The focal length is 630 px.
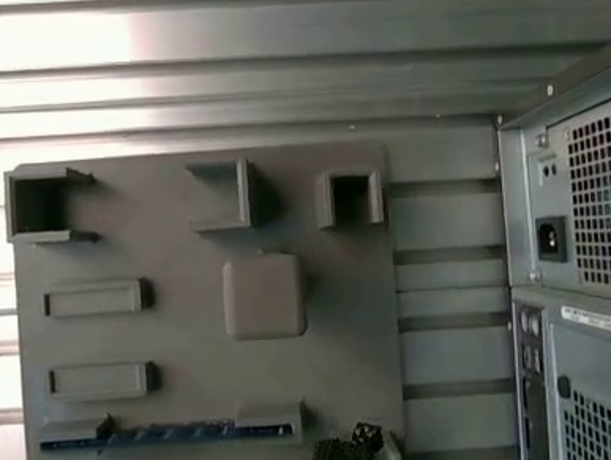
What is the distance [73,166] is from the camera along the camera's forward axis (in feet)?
1.182

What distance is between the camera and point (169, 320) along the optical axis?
1.177 feet

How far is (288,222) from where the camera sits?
14.24 inches

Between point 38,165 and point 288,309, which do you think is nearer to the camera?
point 288,309

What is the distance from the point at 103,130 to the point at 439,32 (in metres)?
0.208

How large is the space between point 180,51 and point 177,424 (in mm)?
217

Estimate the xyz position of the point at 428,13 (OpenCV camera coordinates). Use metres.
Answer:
(0.074, -0.130, 0.373)

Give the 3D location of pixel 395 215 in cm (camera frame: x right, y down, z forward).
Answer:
(5.3, -0.8, 37.1)

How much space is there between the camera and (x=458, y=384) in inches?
14.63

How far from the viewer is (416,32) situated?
0.373 meters

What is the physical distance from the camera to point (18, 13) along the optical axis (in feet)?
1.212

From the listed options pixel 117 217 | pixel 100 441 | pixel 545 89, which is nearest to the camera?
pixel 545 89

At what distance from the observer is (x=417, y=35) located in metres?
0.373

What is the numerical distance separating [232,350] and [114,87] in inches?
6.65

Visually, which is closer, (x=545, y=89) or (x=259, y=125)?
(x=545, y=89)

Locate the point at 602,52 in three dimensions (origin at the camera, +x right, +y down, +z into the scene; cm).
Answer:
(11.4, -6.8, 23.9)

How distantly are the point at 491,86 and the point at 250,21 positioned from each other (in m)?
0.149

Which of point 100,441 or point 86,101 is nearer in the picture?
point 100,441

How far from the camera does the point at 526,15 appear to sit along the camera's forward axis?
1.229 ft

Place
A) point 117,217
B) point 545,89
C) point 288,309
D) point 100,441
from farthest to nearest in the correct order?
point 117,217 → point 100,441 → point 545,89 → point 288,309

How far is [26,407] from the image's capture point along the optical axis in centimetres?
35.8

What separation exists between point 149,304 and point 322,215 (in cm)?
11.3

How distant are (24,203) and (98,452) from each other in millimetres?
140
